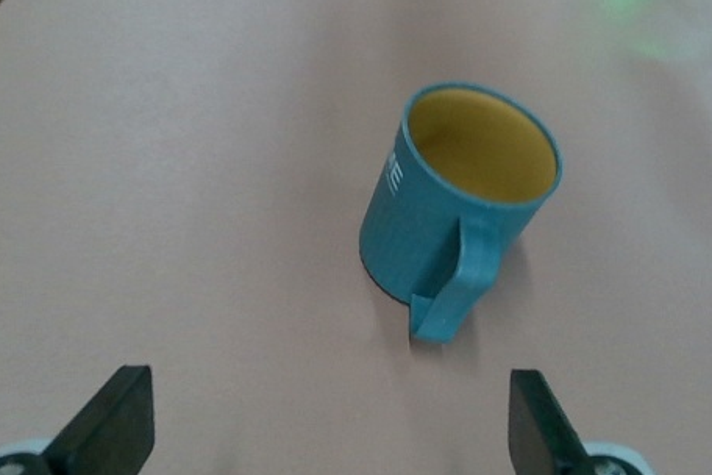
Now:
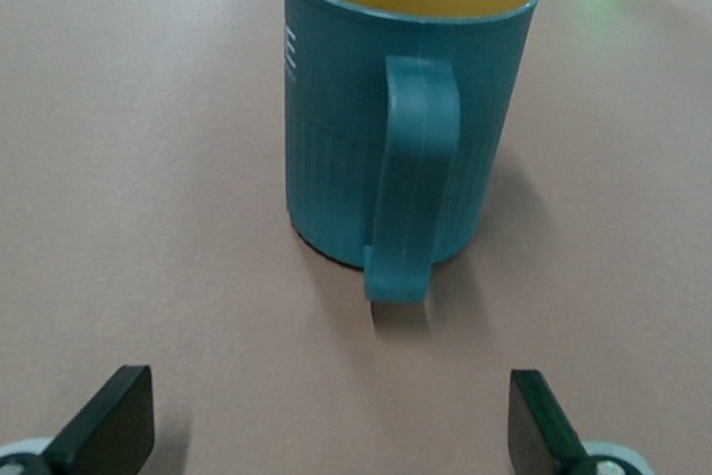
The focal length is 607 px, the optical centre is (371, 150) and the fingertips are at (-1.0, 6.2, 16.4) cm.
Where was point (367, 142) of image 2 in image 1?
[435, 249]
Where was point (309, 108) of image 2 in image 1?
[401, 217]
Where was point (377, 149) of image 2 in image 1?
[439, 253]
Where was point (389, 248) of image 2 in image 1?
[436, 317]
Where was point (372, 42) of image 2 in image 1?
[454, 206]
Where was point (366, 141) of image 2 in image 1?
[434, 248]
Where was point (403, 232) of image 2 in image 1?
[448, 311]
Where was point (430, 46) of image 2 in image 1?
[489, 216]
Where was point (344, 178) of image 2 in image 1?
[411, 259]
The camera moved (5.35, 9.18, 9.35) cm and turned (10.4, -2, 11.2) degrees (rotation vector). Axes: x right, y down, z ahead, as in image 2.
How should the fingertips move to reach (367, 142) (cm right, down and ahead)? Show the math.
In image 1: (435, 249)
Lens distortion: small
Without the rotation = (435, 249) rotated by (-10.4, 2, -11.2) degrees = (490, 349)
Disparity in y = 349 - 142 = 207 px
Pixels from centre = 349 - 150 = 199 px
Depth = (focal length * move down - pixels from centre * move ahead) / disparity = (607 * 9.18 - 199 * 9.35) / 207 = (5572.26 - 1860.65) / 207 = 3711.61 / 207 = 17.9 cm
Right of the camera = (x - centre x) * depth / focal length = (367 - 371) * 17.9 / 607 = -0.1 cm
Down from the camera = (y - centre y) * depth / focal length = (142 - 150) * 17.9 / 607 = -0.2 cm
Offset = (right, down, depth) - fingertips = (-0.1, -0.2, 17.9) - (-1.0, 6.2, 16.4) = (0.9, -6.4, 1.5) cm
Between the fingers? no
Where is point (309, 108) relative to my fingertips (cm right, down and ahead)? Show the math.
In image 1: (401, 217)
Lens distortion: small
Without the rotation = (401, 217) rotated by (-10.4, 2, -11.2) degrees = (448, 322)
Disparity in y = 322 - 108 = 214 px
Pixels from centre = 322 - 150 = 172 px
Depth = (focal length * move down - pixels from centre * move ahead) / disparity = (607 * 9.18 - 172 * 9.35) / 214 = (5572.26 - 1608.2) / 214 = 3964.06 / 214 = 18.5 cm
Right of the camera = (x - centre x) * depth / focal length = (309 - 371) * 18.5 / 607 = -1.9 cm
Down from the camera = (y - centre y) * depth / focal length = (108 - 150) * 18.5 / 607 = -1.3 cm
Offset = (right, down, depth) - fingertips = (-1.9, -1.3, 18.5) - (-1.0, 6.2, 16.4) = (-0.9, -7.5, 2.1) cm
Between the fingers? no
